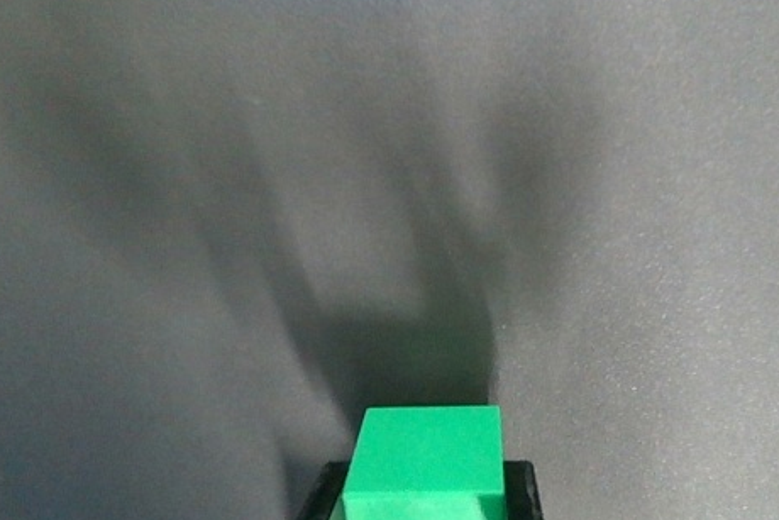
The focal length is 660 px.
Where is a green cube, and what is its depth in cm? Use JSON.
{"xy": [425, 508], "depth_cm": 13.9}
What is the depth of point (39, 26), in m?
0.151
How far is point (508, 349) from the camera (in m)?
0.175
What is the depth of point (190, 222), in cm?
16.8
